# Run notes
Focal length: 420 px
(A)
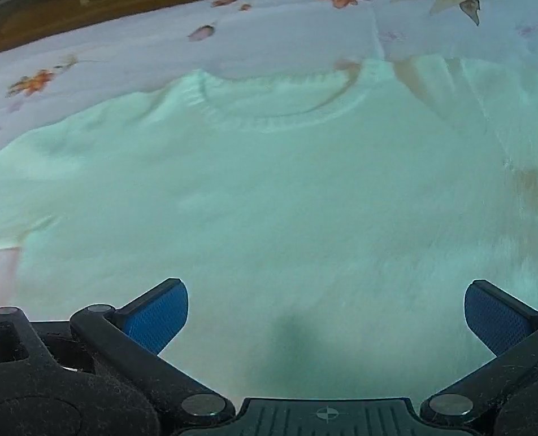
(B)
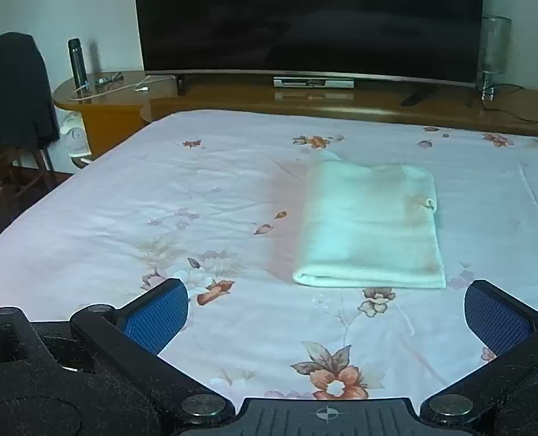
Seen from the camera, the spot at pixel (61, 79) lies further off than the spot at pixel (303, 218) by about 135 centimetres.
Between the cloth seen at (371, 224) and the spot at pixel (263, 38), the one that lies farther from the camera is the spot at pixel (263, 38).
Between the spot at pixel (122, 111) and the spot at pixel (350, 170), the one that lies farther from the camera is the spot at pixel (122, 111).
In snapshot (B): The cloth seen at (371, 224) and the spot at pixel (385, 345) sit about 21 centimetres from each other.
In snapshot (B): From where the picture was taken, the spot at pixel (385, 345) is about 43 centimetres away.
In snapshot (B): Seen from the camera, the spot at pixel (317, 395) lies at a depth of 39 centimetres.
